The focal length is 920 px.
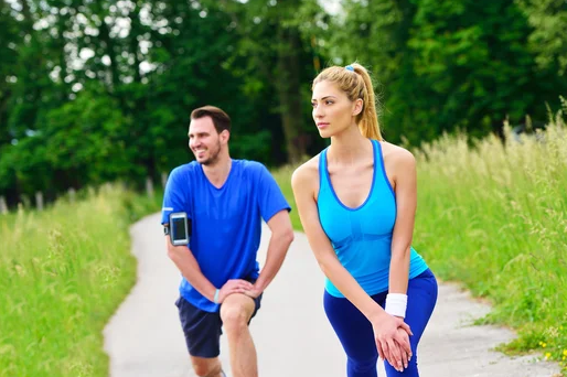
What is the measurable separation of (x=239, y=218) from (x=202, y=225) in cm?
22

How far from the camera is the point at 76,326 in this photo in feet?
27.7

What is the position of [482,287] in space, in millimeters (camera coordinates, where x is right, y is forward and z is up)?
(1847, 8543, -916)

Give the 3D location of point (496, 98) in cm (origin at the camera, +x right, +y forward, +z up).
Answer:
(678, 2923, 285)

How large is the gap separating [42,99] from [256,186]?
34122 millimetres

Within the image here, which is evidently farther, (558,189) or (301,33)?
(301,33)

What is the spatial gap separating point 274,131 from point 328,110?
41126 millimetres

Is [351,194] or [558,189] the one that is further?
[558,189]

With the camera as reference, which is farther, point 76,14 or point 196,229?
point 76,14

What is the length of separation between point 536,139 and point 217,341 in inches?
207

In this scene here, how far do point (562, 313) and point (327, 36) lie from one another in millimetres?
27589

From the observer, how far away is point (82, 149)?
36055 millimetres

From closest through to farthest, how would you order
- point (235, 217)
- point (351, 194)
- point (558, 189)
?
point (351, 194)
point (235, 217)
point (558, 189)

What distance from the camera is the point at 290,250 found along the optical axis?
45.8 ft

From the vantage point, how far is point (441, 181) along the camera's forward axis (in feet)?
42.2

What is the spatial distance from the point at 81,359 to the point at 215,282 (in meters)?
2.42

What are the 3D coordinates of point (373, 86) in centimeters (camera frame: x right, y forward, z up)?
(43, 436, 48)

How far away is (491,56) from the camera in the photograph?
2943cm

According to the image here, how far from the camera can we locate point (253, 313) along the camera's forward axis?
5.18 meters

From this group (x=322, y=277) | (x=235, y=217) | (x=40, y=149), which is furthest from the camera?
(x=40, y=149)

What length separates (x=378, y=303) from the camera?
407cm

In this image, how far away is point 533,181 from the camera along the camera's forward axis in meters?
8.15

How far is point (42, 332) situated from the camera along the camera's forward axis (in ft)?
27.1
